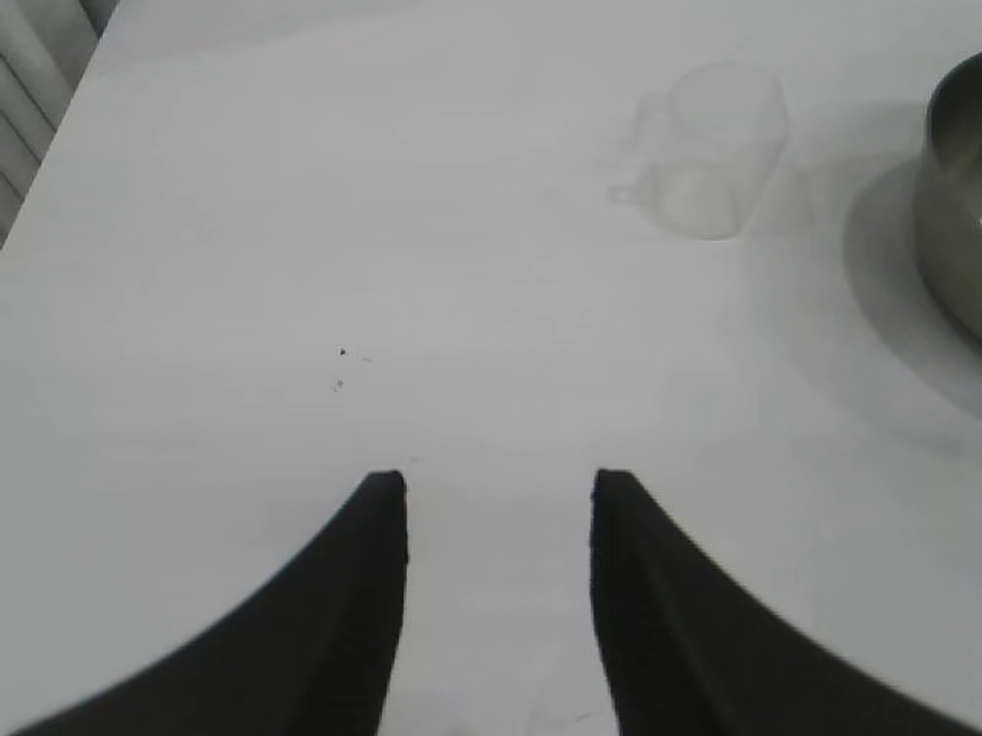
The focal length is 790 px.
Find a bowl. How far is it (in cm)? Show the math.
Pixel: (955, 201)
Edge pixels: (948, 72), (948, 313)
Size in the image = 313 - 72 = 241 px
True size ≈ 12.6 cm
Depth = focal length * true size / size in the image = 790 * 12.6 / 241 = 41.3 cm
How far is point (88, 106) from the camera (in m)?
0.556
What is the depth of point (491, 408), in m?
0.420
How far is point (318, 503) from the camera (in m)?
0.396
